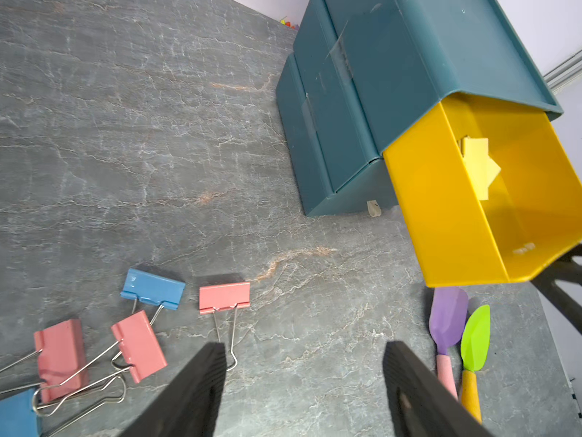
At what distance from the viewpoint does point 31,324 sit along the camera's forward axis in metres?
0.214

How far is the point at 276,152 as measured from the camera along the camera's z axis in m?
0.366

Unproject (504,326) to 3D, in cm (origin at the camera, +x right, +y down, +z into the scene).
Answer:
(39.0, 18.3, 43.3)

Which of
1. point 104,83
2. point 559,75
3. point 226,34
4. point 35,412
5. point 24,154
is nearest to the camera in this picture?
point 35,412

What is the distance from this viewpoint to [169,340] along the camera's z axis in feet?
0.801

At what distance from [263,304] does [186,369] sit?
0.693 feet

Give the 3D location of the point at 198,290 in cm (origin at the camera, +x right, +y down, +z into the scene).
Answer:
(-9.8, 7.2, 26.7)

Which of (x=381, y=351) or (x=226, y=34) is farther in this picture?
(x=226, y=34)

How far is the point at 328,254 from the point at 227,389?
187 millimetres

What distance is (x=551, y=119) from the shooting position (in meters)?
0.237

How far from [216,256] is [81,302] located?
122mm

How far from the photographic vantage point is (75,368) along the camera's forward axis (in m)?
0.202

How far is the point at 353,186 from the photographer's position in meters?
0.265

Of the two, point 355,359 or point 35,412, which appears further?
point 355,359

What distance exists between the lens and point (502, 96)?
7.16 inches

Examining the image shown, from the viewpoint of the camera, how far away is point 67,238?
240 mm

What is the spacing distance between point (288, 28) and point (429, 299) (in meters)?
0.524

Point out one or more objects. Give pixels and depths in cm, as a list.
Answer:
- bench [99,150]: 27.4 cm
- pink clip [223,296]: 26.0 cm
